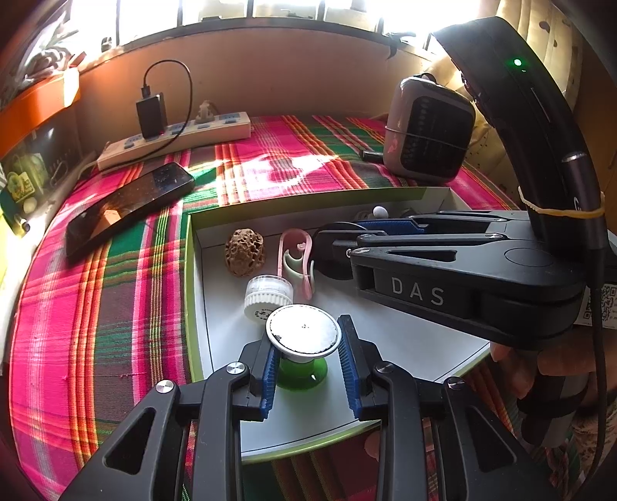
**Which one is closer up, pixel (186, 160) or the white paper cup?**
no white paper cup in this image

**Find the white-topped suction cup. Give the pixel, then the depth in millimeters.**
(304, 334), 101mm

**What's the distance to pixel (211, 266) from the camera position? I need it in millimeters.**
160

